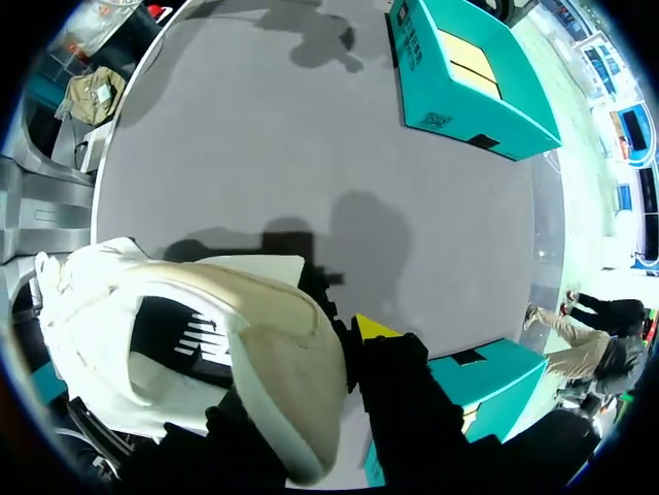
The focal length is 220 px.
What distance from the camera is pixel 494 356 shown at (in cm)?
27.8

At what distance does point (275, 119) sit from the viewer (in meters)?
0.290

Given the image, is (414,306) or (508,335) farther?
(508,335)

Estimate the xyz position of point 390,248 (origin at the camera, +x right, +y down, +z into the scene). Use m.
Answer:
(0.081, 0.015, 0.309)

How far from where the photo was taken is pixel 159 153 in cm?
26.9

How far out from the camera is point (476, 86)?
175mm

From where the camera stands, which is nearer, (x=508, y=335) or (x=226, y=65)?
(x=226, y=65)

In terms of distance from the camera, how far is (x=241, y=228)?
0.287 metres

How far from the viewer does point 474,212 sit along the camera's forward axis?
1.064 ft

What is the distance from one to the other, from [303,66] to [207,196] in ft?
0.891

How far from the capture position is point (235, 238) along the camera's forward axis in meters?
0.286

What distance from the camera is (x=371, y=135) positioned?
30.5 centimetres

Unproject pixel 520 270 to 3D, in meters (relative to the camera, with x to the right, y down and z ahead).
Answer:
(0.402, 0.072, 0.340)

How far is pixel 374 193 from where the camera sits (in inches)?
12.03

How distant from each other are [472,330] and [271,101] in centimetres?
53.4

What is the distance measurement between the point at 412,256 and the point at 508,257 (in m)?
0.233

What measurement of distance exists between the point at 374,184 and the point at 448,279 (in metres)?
0.196

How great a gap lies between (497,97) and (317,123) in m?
0.265

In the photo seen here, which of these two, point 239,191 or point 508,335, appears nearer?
point 239,191

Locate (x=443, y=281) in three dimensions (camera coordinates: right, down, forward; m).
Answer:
(0.176, 0.070, 0.318)

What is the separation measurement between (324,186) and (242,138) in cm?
14.8
